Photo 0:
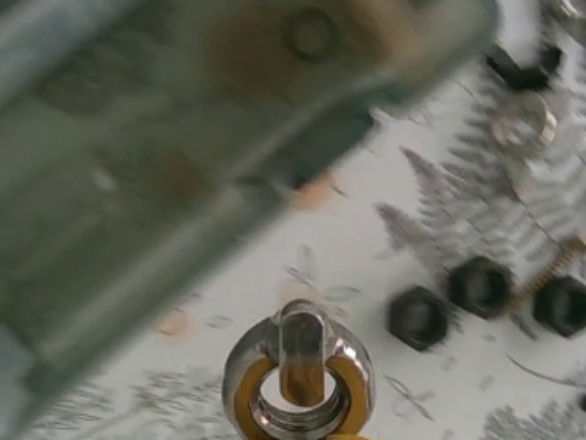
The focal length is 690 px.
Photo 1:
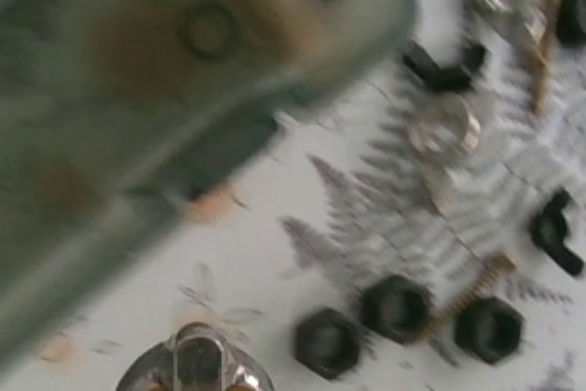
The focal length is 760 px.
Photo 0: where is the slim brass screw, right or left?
Right.
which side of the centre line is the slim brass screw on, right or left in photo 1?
Right.
